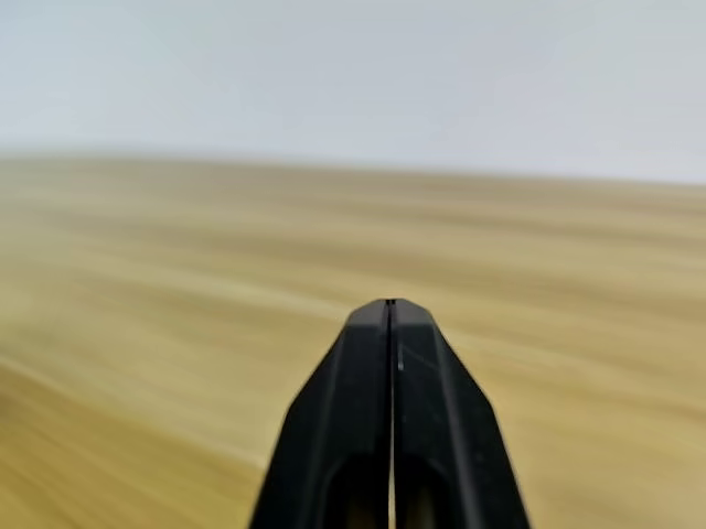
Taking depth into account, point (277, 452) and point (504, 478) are 3.8 cm apart.
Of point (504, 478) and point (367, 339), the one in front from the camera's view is point (504, 478).
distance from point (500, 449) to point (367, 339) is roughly 3.2 cm
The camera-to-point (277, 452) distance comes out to 5.9 cm.
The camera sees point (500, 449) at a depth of 5.8 cm.
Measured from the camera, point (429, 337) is 7.3 cm away.
